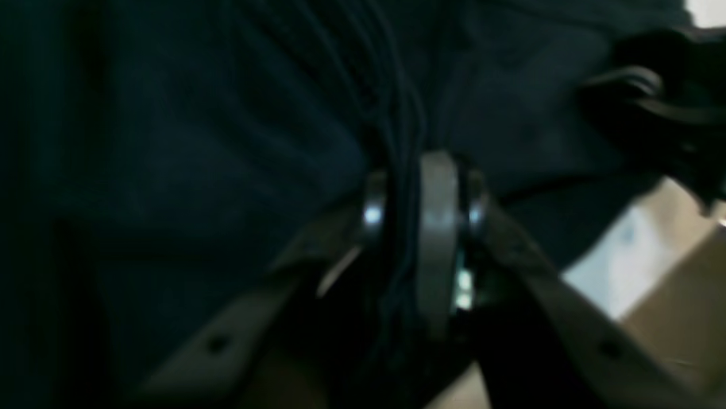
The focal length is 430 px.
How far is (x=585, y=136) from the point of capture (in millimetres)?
229

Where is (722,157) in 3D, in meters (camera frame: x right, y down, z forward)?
(0.169, -0.022, 0.184)

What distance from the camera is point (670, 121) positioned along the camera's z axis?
7.79 inches

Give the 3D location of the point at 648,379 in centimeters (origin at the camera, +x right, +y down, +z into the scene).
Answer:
(3.8, 2.3, 5.3)

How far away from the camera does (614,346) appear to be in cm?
5.9

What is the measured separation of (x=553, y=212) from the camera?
0.22m

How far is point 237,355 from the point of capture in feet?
0.20

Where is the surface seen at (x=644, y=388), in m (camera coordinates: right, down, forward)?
(0.036, 0.024, 0.051)

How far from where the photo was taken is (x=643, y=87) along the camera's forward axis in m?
0.21

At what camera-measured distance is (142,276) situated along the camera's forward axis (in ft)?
0.50

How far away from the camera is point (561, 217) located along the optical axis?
0.22 m

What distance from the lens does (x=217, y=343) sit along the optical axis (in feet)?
0.21
